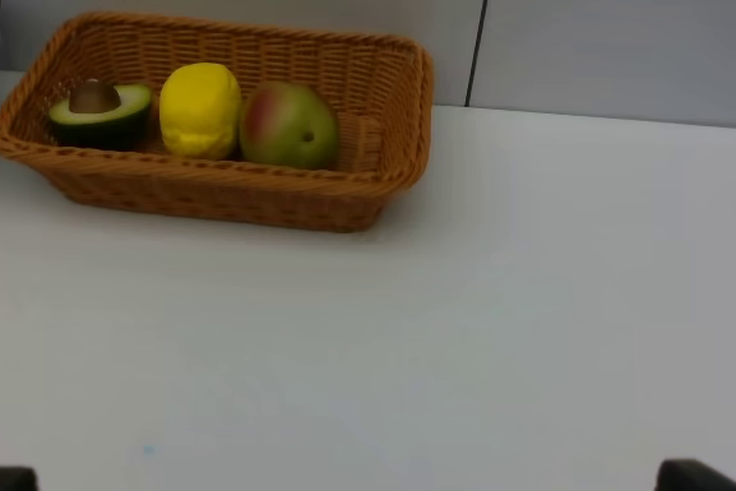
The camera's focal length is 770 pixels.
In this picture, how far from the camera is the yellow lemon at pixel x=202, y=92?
0.544 m
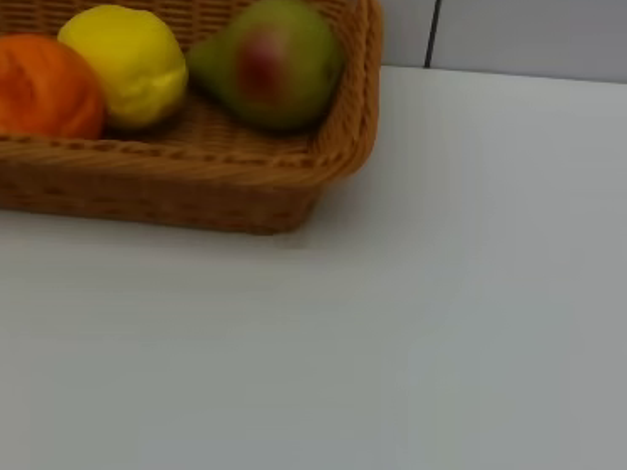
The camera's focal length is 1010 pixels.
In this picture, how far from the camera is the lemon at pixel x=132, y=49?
0.548 m
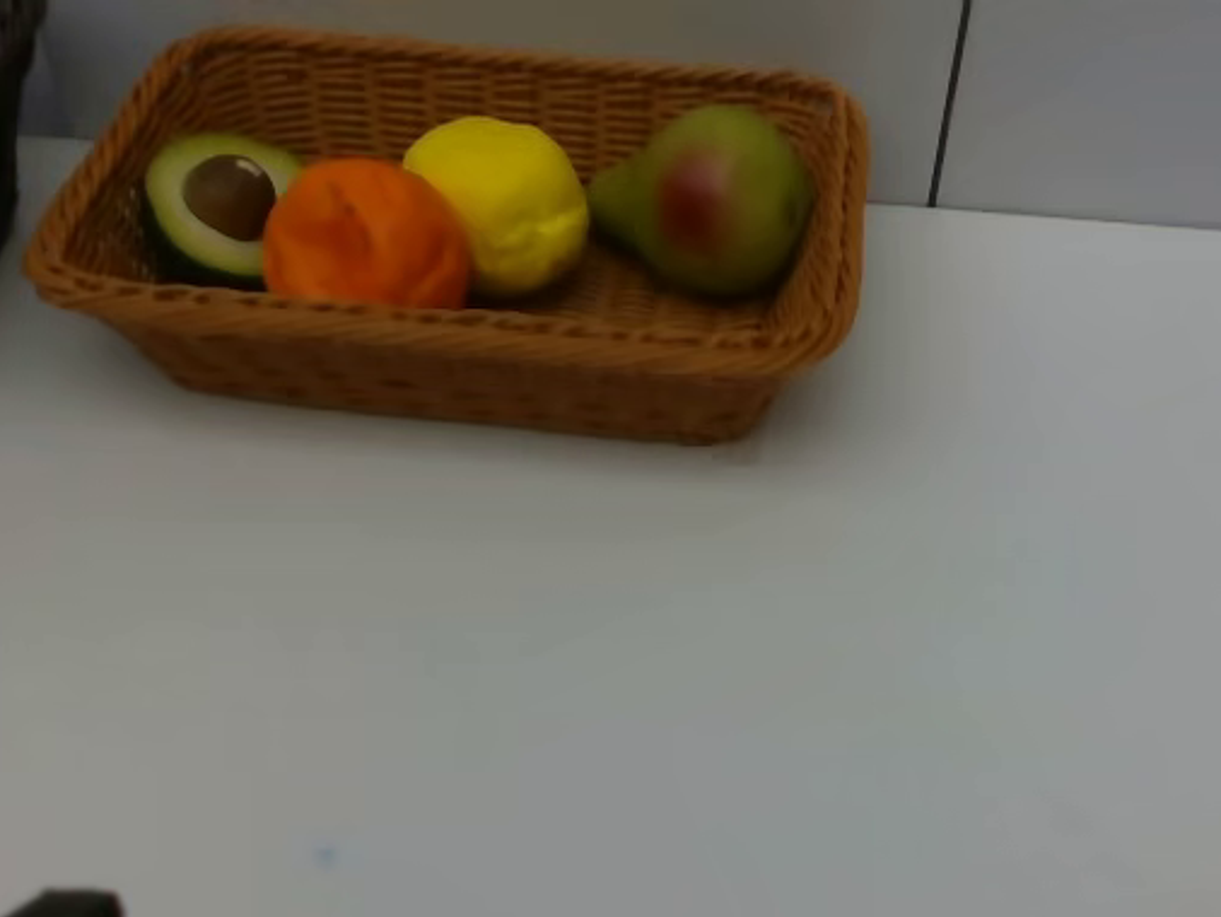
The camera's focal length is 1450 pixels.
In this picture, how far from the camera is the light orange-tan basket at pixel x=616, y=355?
0.471 m
